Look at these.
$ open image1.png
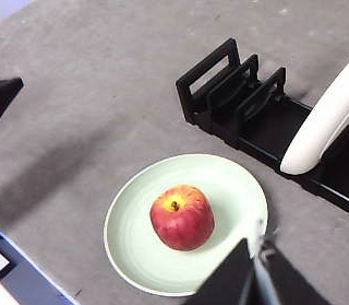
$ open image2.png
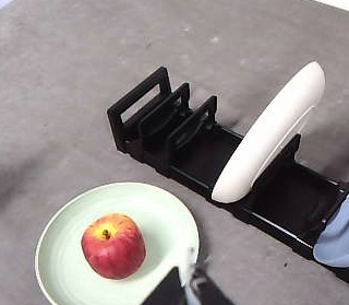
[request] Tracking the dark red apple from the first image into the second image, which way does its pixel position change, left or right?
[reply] left
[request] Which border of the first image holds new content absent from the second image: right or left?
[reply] left
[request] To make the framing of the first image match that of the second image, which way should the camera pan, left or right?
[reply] right
